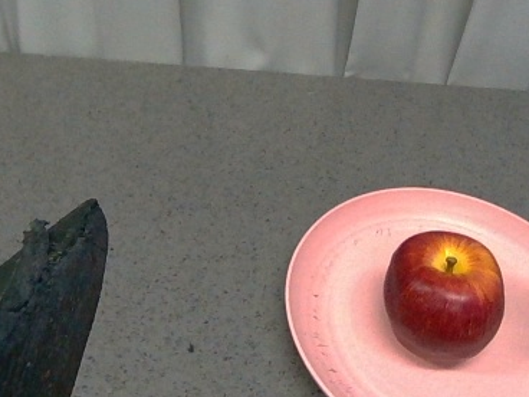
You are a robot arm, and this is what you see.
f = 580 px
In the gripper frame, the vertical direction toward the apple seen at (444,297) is down.
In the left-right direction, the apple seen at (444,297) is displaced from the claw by 87 millimeters to the right.
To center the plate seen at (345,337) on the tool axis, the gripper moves 31 millimeters to the right and 265 millimeters down.
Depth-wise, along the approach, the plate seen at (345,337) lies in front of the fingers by 187 millimeters.
